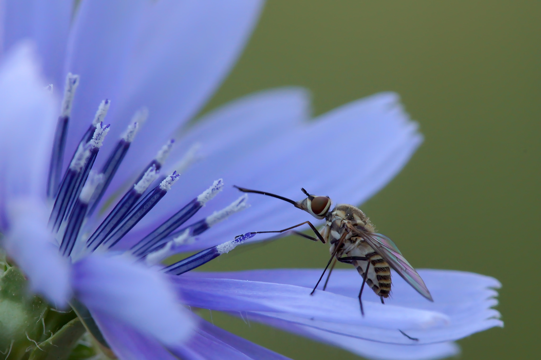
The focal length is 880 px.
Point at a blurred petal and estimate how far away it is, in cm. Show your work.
Pixel: (307, 164)
Opposite edges: (149, 214), (415, 125)
Apparent size = √((415 − 149)² + (214 − 125)²) = 280 px
True size ≈ 1.5 cm
Depth = focal length × true size / apparent size = 880 × 1.5 / 280 = 4.7 cm
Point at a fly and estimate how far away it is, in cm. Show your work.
Pixel: (353, 244)
Opposite edges: (234, 186), (431, 299)
Apparent size = √((431 − 234)² + (299 − 186)²) = 227 px
True size ≈ 1.1 cm
Depth = focal length × true size / apparent size = 880 × 1.1 / 227 = 4.3 cm
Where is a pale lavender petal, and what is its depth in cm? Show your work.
Pixel: (441, 284)
Opposite edges: (188, 273), (498, 312)
Apparent size = √((498 − 188)² + (312 − 273)²) = 312 px
True size ≈ 1.5 cm
Depth = focal length × true size / apparent size = 880 × 1.5 / 312 = 4.2 cm
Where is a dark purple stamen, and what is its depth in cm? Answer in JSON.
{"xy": [203, 256], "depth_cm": 4.0}
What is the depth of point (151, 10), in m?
0.045
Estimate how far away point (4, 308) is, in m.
0.033
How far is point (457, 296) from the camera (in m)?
0.042
